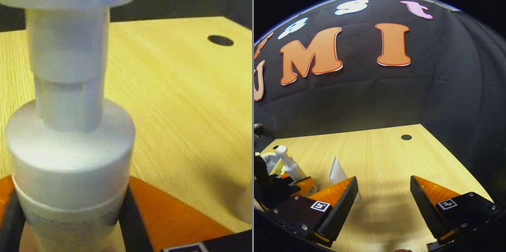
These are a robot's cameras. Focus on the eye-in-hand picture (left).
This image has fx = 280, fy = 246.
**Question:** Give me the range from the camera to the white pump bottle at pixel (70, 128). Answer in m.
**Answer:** I'd estimate 0.092 metres.

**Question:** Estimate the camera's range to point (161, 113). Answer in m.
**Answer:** Somewhere near 0.330 metres.

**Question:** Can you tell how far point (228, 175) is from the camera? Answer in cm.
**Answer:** The camera is 26.3 centimetres from point (228, 175).

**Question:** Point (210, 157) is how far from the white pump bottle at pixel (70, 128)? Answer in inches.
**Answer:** I'd say 8.7 inches.

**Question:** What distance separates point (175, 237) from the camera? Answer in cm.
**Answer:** Roughly 9.8 centimetres from the viewpoint.

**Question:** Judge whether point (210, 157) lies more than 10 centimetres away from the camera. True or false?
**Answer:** true

